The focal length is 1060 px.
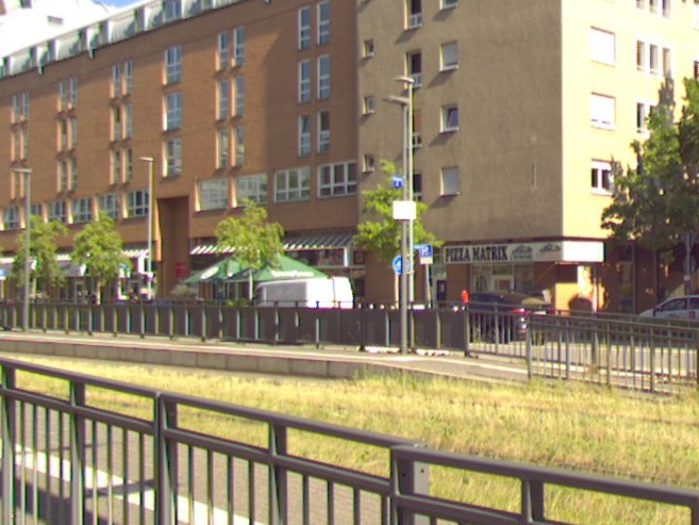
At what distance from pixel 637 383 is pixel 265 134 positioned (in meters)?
45.6

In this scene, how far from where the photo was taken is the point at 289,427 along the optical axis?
12.5 metres

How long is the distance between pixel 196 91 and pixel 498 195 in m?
26.2

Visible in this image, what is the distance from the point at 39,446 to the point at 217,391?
806 cm

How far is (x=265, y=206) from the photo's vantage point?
194 ft

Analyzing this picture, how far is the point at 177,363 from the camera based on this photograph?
21.5 meters

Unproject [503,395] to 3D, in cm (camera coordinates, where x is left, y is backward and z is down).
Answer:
(-206, -1399, 173)

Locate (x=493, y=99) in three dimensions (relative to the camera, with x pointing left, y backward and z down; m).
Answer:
(-6.17, -45.07, -6.78)

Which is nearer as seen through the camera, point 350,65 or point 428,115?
point 428,115

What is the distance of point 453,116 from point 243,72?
16.6 meters

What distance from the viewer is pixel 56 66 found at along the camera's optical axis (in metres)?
79.0

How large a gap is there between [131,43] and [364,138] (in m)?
25.3

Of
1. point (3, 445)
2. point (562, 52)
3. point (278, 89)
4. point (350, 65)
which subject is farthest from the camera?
point (278, 89)

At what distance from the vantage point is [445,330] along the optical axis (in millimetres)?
18867

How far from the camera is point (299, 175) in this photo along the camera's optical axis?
57214 mm

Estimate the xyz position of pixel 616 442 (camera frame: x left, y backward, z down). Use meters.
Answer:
(-2.48, -9.63, 1.63)

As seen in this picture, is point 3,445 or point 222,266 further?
point 222,266

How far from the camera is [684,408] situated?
39.4 feet

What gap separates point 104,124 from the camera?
73.7 m

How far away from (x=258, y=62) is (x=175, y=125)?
9396 mm

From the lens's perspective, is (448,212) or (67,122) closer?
(448,212)

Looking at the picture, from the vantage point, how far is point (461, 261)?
46.6m

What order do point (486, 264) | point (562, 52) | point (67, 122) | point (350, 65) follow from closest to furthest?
point (562, 52) → point (486, 264) → point (350, 65) → point (67, 122)
